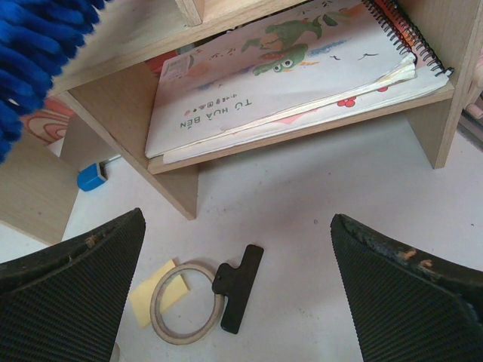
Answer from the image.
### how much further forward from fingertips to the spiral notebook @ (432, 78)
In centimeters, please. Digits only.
15.5

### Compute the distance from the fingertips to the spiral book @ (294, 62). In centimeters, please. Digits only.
23.7

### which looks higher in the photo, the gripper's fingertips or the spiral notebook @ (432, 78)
the spiral notebook @ (432, 78)

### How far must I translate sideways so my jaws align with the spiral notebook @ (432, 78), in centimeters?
16.6 to the right

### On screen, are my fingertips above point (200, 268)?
yes

